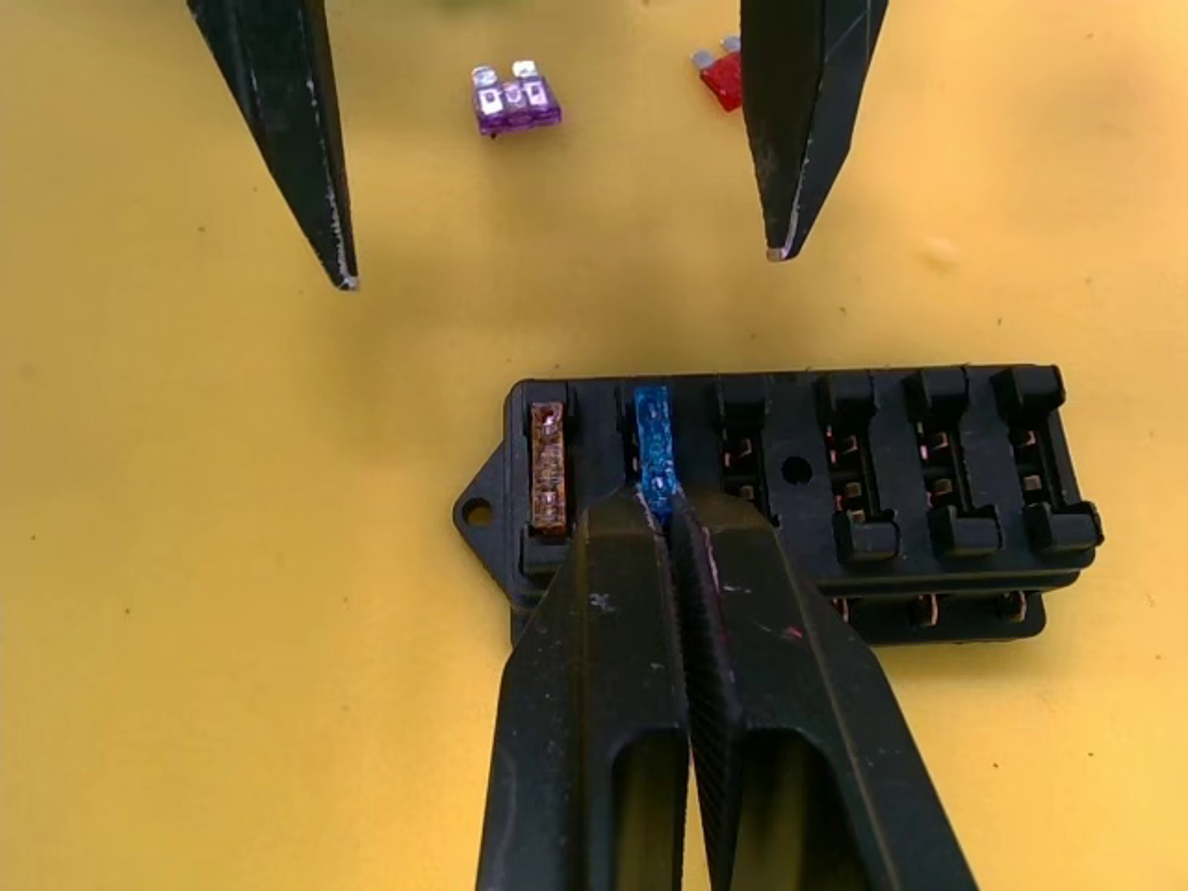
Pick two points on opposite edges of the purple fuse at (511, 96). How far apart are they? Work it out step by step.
Real size: about 1.8 cm
Opposite edges: (473, 104), (550, 89)
Apparent size = sqrt((550 - 473)^2 + (104 - 89)^2) = 78 px
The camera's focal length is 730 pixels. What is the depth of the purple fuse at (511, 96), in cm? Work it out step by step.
Depth = focal length * real size / apparent size = 730 * 1.8 / 78 = 16.8 cm
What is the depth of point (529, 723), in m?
0.061
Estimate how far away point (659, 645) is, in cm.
6.4
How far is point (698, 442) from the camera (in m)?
0.118
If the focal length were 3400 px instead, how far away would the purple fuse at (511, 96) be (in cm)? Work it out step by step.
Depth = focal length * real size / apparent size = 3400 * 1.8 / 78 = 78.5 cm
